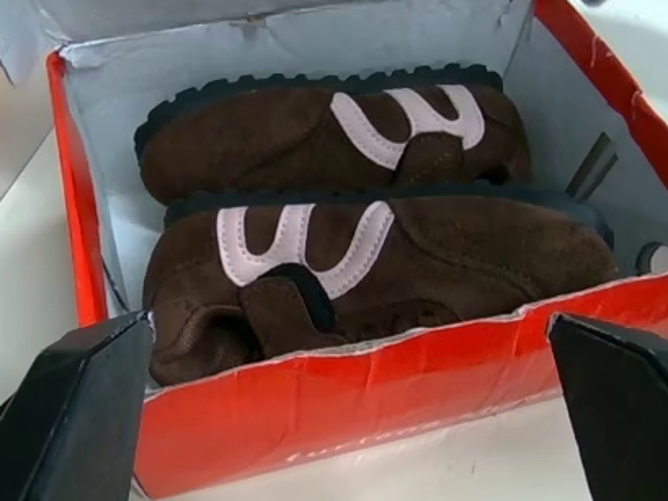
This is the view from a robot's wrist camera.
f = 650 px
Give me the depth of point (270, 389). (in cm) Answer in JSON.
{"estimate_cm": 16.0}

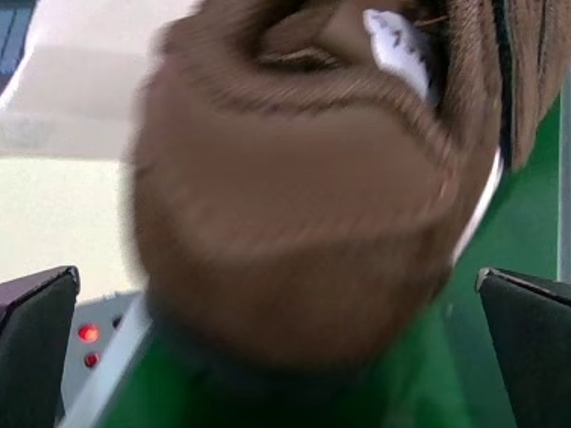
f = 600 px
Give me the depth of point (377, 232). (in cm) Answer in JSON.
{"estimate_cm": 9.1}

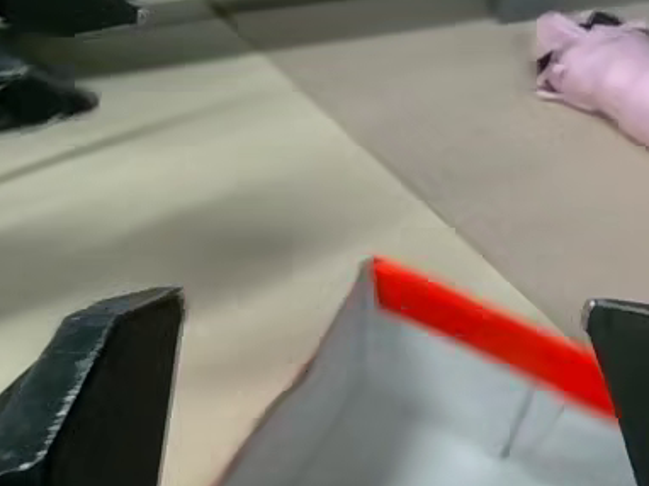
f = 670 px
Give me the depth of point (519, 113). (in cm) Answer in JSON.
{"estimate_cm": 43.8}

